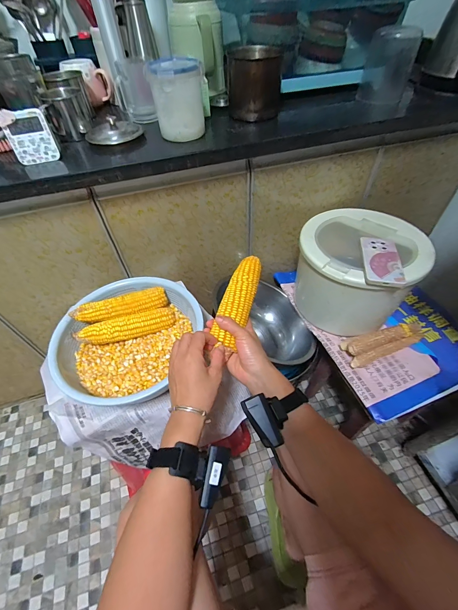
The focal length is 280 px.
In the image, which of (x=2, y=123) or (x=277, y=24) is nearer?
(x=2, y=123)

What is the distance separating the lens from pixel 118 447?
1.846 ft

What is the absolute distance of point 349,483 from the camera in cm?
34.1

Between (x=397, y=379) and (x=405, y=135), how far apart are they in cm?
58.7

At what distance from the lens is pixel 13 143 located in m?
0.497

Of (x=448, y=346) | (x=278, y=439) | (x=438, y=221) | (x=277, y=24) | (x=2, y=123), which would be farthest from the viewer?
(x=438, y=221)

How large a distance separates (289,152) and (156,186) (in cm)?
30.4

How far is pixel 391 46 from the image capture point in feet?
2.011

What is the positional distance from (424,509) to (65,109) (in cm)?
134.9

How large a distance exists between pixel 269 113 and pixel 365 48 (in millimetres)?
319

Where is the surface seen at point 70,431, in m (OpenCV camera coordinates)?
(-0.299, 0.238, 0.521)

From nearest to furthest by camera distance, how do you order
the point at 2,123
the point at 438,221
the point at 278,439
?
the point at 278,439 < the point at 2,123 < the point at 438,221

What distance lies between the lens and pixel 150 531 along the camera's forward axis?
0.931 ft

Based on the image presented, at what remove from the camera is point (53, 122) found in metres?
0.562

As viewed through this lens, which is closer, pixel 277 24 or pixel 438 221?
pixel 277 24

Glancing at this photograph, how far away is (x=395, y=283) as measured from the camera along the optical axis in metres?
0.544

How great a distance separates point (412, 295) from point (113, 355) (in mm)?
818

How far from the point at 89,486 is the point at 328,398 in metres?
0.842

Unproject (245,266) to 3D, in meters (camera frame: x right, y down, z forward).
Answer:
(0.028, -0.069, 0.495)

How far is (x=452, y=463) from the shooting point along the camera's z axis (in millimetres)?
752

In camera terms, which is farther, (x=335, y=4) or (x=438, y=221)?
(x=438, y=221)

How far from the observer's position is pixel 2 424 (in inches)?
38.82

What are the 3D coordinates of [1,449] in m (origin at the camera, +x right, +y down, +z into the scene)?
(-0.777, 0.495, 0.943)
